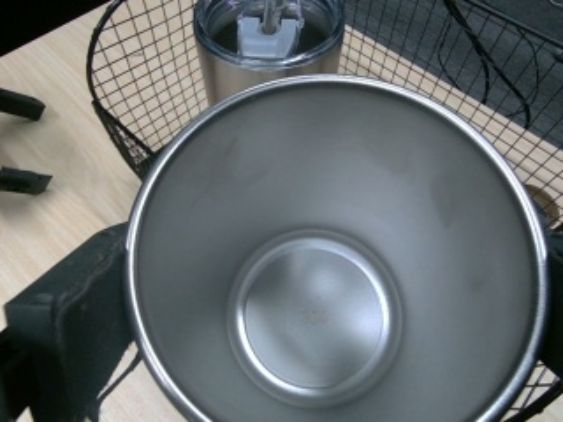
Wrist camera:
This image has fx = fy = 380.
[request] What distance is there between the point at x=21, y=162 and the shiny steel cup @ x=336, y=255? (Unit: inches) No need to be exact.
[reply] about 15 inches
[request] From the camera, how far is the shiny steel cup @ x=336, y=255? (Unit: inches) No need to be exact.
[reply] about 5 inches
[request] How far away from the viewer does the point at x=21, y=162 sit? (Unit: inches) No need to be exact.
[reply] about 15 inches
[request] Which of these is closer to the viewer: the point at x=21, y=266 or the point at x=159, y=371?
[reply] the point at x=159, y=371
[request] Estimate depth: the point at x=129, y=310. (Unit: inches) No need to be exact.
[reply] about 3 inches
